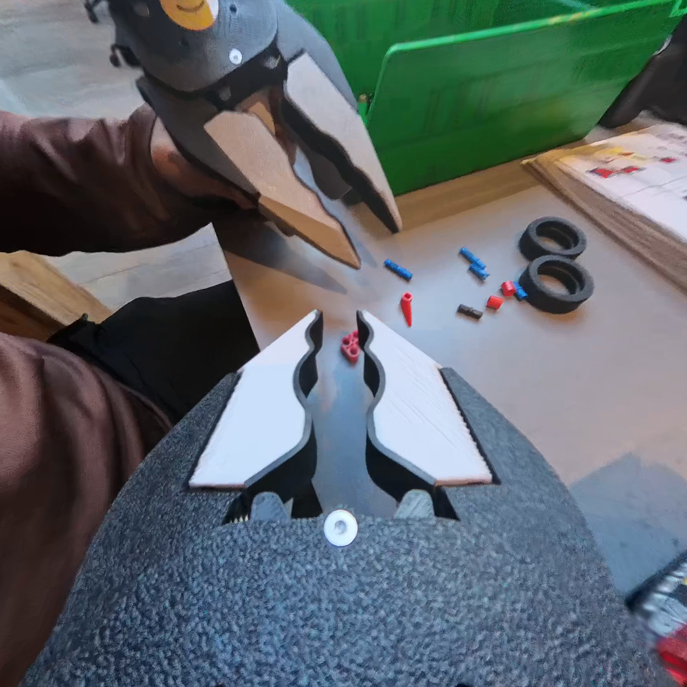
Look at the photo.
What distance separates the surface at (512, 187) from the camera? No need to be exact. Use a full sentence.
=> The camera sees the surface at (512, 187) at a depth of 27 cm.
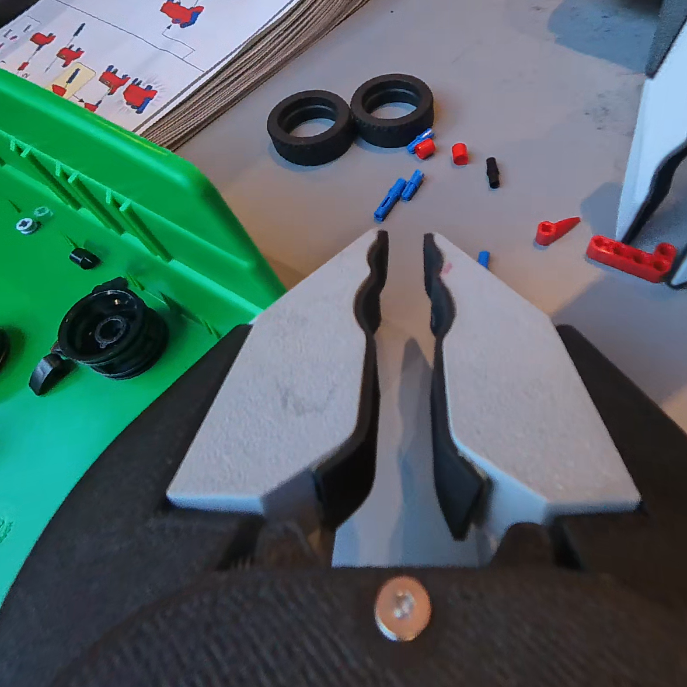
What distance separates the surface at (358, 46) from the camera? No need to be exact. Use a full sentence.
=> The camera sees the surface at (358, 46) at a depth of 27 cm.
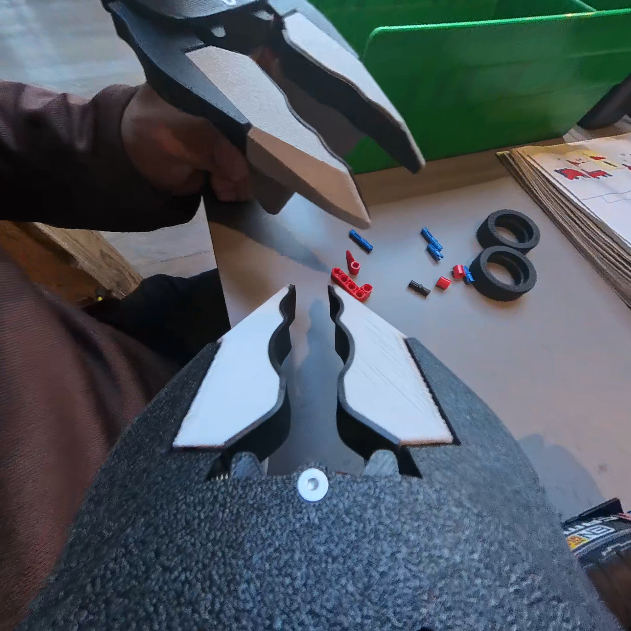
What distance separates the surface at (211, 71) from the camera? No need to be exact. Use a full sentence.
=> The camera sees the surface at (211, 71) at a depth of 11 cm.
